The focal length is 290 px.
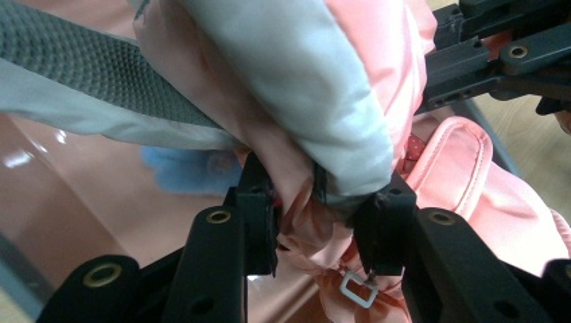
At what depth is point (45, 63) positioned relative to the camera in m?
0.077

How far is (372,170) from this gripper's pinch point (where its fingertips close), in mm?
38

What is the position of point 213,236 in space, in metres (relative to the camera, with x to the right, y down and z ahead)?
(-0.016, 0.017, 0.066)

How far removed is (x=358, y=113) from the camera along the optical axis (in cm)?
6.6

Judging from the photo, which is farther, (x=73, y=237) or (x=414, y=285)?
(x=73, y=237)

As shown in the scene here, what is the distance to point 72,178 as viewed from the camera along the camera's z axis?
0.158 m

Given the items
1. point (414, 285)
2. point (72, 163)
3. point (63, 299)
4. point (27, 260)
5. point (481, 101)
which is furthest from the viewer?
point (481, 101)

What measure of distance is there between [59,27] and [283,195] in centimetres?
7.9

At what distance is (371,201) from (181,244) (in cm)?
13.6

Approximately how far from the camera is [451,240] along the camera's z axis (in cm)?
6.4

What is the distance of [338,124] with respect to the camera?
0.218 ft

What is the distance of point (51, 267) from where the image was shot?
141 millimetres

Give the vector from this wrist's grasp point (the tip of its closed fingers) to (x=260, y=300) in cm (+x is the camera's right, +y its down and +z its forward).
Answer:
(-2.6, 8.3, 7.3)

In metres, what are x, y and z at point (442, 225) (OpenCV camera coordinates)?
(0.038, 0.015, 0.069)

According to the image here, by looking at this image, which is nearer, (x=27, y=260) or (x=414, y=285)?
(x=414, y=285)

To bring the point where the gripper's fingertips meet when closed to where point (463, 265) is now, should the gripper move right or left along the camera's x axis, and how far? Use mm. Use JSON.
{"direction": "right", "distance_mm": 25}

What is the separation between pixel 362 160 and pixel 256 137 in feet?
0.105

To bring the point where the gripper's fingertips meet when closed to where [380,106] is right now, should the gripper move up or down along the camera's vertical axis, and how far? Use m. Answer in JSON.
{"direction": "up", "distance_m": 0.020}

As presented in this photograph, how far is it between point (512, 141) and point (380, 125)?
0.982ft

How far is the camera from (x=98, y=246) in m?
0.153

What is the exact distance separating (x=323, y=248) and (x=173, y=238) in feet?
0.375

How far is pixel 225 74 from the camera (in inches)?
3.22

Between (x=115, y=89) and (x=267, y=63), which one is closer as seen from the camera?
(x=267, y=63)

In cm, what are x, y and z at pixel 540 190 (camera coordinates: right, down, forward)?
(26.2, 3.0, 29.5)

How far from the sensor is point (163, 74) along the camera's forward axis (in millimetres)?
92

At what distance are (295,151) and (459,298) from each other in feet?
0.168

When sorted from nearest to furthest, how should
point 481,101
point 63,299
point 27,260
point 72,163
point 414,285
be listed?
point 63,299 → point 414,285 → point 27,260 → point 72,163 → point 481,101
